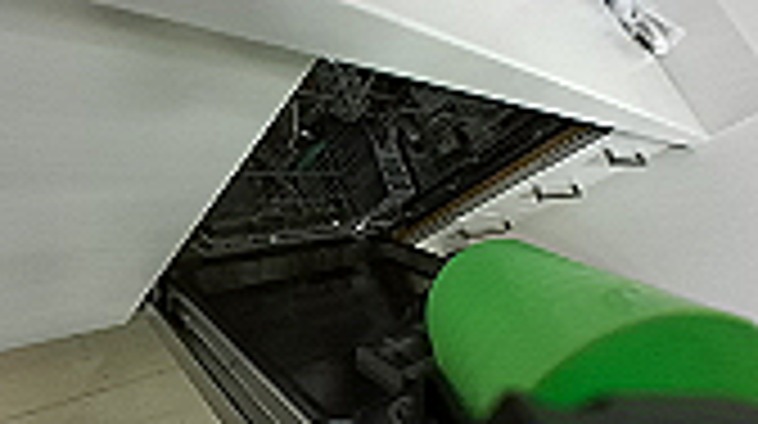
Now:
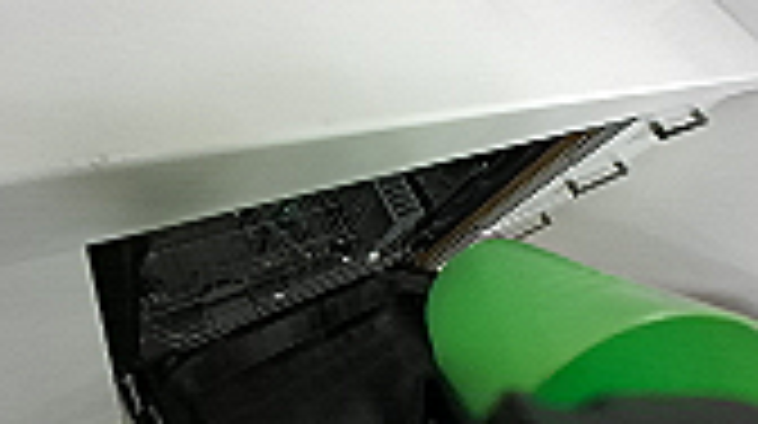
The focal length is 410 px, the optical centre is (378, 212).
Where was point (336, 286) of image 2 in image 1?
[322, 239]
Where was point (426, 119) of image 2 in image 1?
[502, 54]
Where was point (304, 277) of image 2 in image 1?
[296, 226]
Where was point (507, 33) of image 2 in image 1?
[538, 33]
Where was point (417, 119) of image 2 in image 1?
[499, 52]
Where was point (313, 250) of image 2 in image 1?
[310, 207]
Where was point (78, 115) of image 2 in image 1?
out of view
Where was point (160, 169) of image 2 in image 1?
[413, 27]
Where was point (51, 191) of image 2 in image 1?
[385, 20]
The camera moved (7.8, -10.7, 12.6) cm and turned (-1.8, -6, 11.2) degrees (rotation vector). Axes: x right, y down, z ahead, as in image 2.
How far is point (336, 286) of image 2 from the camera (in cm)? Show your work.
Match in image 1: (322, 239)
Lens distortion: small
Without the rotation = (322, 239) rotated by (1.8, 6, -11.2) degrees = (370, 232)
Parallax in y = 232 − 286 = -54 px
Pixels from centre = 232 − 212 = 20 px
Depth = (focal length × move down − pixels from centre × move ahead) / parallax = (410 × (-10.7) − 20 × 12.6) / (-54) = (-4387 − 252) / (-54) = -4639 / (-54) = 85.9 cm
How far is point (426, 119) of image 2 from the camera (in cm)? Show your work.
Match in image 1: (502, 54)
Lens distortion: small
Without the rotation = (502, 54) rotated by (1.8, 6, -11.2) degrees = (516, 7)
Parallax in y = 7 − 119 = -112 px
Pixels from centre = 7 − 212 = -205 px
Depth = (focal length × move down − pixels from centre × move ahead) / parallax = (410 × (-10.7) − (-205) × 12.6) / (-112) = (-4387 − (-2583)) / (-112) = -1804 / (-112) = 16.1 cm
